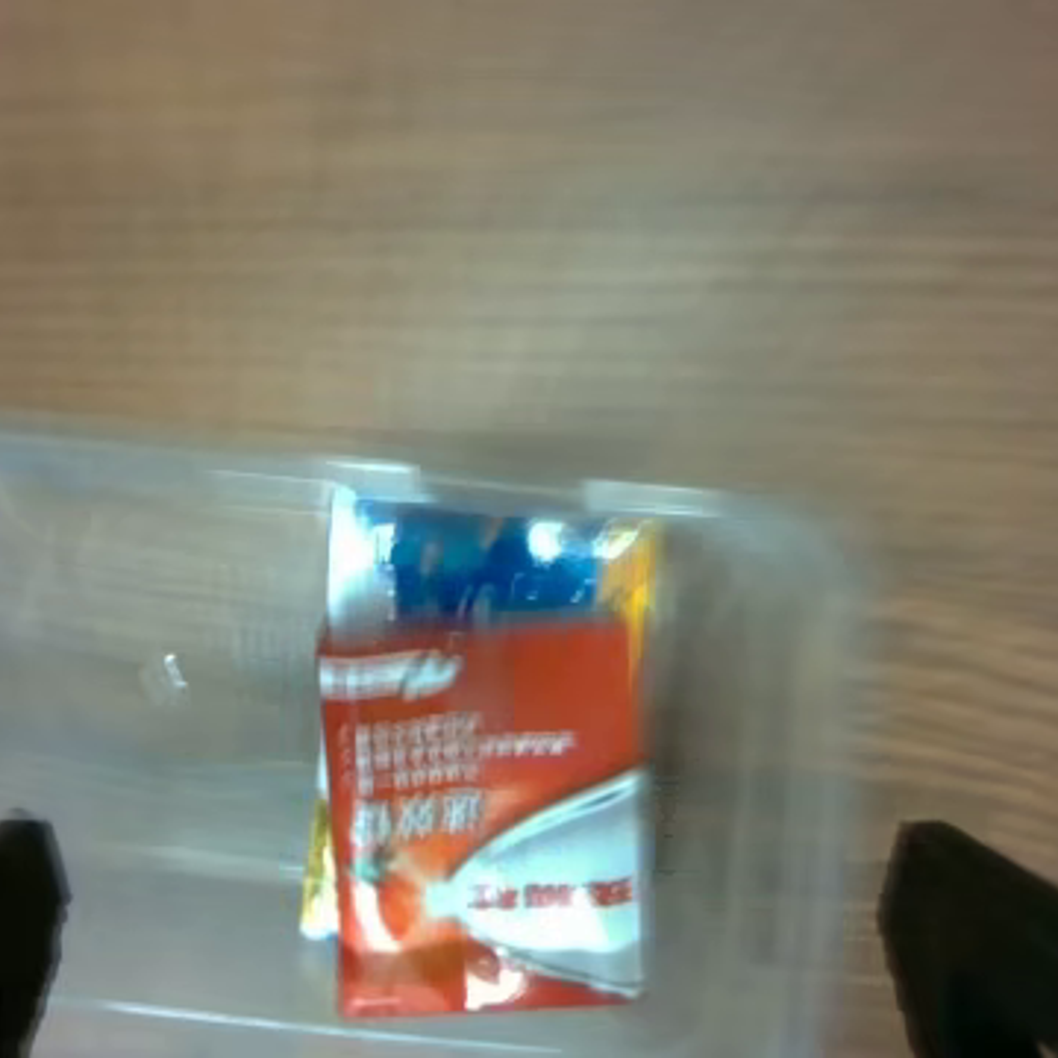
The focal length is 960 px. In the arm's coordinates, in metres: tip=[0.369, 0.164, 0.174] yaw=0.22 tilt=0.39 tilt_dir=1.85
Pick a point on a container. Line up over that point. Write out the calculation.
Container: at (45, 665)
Where the gripper would land: (473, 660)
Gap right in the picture ≈ -0.129 m
Gap up in the picture ≈ -0.016 m
Picture right, in the arm's axes = (cos(yaw), sin(yaw)) = (cos(0.22), sin(0.22)) = (0.976, 0.218)
Picture up, in the arm's axes = (-sin(yaw), cos(yaw)) = (-0.218, 0.976)
Move = gap right × picture right + gap up × picture up = -0.129 × (0.976, 0.218) + (-0.016) × (-0.218, 0.976) = (-0.122, -0.044) m
Goal = tip + move = (0.369, 0.164) + (-0.122, -0.044) = (0.247, 0.120) m
Length of the move = √((-0.122)² + (-0.044)²) = 0.130 m
Lined up already (within 0.02 m)? 0.130 ≥ 0.02, so no
